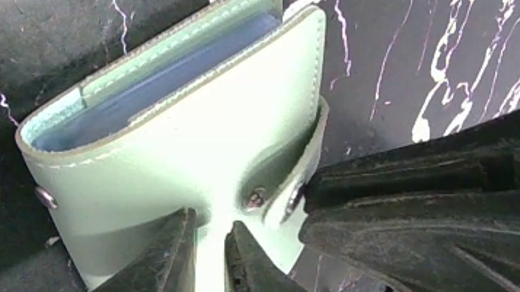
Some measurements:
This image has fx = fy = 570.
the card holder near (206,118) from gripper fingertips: 36 millimeters
